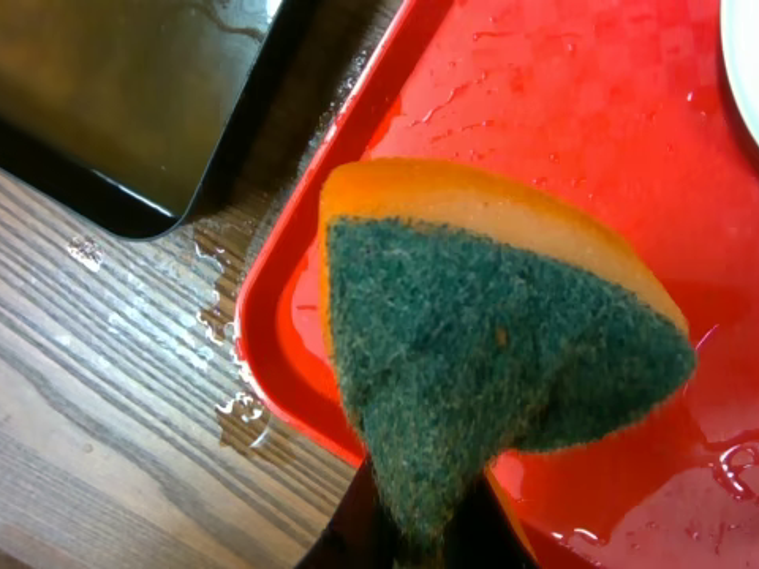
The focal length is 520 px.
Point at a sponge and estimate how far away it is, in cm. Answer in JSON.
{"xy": [505, 323], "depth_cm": 6.9}
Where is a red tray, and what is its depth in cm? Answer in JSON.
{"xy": [560, 92], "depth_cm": 20.9}
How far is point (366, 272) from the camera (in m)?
0.070
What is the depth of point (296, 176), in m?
0.226
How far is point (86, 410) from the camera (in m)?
0.256
